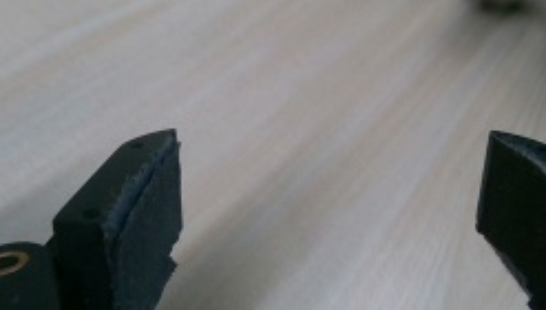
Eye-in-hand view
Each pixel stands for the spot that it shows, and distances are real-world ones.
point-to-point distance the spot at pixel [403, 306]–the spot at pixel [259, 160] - 67 millimeters
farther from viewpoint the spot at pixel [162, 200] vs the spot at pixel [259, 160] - The spot at pixel [259, 160]
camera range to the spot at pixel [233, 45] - 183 millimeters
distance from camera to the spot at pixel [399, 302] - 158 millimeters
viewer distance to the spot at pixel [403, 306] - 158 millimeters
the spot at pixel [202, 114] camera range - 163 millimeters
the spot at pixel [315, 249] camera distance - 156 millimeters
